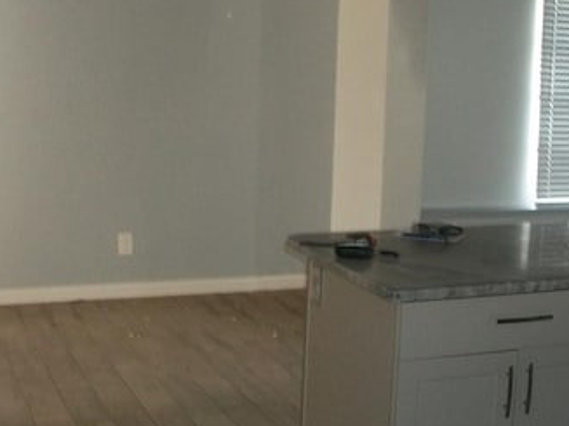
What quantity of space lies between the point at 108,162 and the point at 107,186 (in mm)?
146

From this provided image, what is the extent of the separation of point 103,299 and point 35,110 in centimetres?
120

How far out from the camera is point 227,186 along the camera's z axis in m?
6.15

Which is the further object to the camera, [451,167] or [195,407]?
[451,167]

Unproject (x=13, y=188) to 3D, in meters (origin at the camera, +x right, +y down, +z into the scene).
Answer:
(-1.55, -0.14, 5.70)

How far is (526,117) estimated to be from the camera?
616 cm

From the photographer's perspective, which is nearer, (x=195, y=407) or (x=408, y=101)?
(x=195, y=407)

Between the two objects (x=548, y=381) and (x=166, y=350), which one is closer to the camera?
(x=548, y=381)

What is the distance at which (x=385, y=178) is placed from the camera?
5.75 meters

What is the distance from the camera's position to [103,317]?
5.64 metres

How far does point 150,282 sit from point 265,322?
859 mm

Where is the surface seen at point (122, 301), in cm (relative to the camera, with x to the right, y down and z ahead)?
(-97, 53, 597)

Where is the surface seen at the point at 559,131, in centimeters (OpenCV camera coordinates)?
(178, -53, 626)

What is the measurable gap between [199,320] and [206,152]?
1.08m

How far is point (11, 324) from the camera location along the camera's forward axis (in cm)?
544

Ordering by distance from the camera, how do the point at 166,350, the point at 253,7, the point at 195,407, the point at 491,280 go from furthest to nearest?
the point at 253,7 → the point at 166,350 → the point at 195,407 → the point at 491,280

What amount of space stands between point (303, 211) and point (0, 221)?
1.86m

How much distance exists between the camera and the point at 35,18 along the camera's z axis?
18.3 ft

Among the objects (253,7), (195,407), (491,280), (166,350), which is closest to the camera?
(491,280)

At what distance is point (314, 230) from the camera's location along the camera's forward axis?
6351 mm

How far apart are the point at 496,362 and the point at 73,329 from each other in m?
3.08

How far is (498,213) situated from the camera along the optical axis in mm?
6169

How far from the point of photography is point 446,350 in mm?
2807
